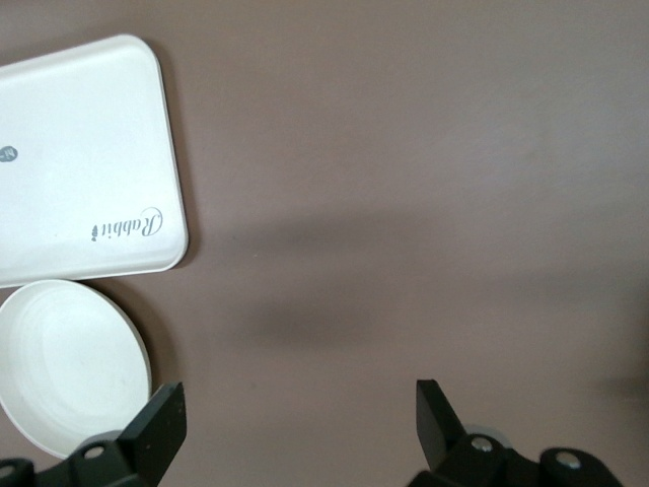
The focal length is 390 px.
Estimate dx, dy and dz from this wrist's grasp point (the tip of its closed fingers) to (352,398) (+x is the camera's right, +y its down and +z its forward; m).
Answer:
(0.034, 0.082, 0.198)

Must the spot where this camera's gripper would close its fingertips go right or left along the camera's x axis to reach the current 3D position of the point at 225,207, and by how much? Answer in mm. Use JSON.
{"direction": "left", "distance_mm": 83}

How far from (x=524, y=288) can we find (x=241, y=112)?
0.284 meters

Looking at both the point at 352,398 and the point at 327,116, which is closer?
the point at 327,116

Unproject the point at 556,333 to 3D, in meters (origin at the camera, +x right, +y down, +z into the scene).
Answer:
(0.185, 0.071, 0.315)

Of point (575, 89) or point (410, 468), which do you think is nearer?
point (575, 89)

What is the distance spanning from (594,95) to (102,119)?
426 millimetres

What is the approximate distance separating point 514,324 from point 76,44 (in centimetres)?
47.8

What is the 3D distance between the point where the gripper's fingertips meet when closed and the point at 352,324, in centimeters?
19.2

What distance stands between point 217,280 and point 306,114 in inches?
6.90

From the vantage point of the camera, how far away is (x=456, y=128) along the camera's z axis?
0.312 meters

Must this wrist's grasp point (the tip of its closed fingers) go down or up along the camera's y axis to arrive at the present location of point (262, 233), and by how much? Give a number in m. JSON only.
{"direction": "up", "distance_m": 0.070}

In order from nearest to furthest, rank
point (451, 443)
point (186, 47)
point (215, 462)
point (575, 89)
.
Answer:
1. point (451, 443)
2. point (575, 89)
3. point (186, 47)
4. point (215, 462)

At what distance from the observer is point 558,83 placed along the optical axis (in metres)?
0.292

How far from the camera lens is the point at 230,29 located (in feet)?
1.125

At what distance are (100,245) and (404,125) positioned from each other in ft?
1.045

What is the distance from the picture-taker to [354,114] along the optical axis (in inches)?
12.92

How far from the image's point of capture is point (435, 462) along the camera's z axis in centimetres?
11.9

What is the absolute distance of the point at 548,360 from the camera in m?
0.319

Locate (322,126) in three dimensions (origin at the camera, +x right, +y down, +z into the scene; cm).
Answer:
(-0.4, -10.2, 33.6)

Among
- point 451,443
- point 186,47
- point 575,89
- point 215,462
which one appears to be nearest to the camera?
point 451,443

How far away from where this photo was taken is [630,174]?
0.949 ft

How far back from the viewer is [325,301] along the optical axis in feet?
1.165

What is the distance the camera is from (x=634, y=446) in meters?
0.313

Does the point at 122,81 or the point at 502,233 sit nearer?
the point at 502,233

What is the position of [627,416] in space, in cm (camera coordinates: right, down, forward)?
(24.0, 13.7, 31.1)

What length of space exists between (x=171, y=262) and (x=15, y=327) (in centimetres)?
21.3
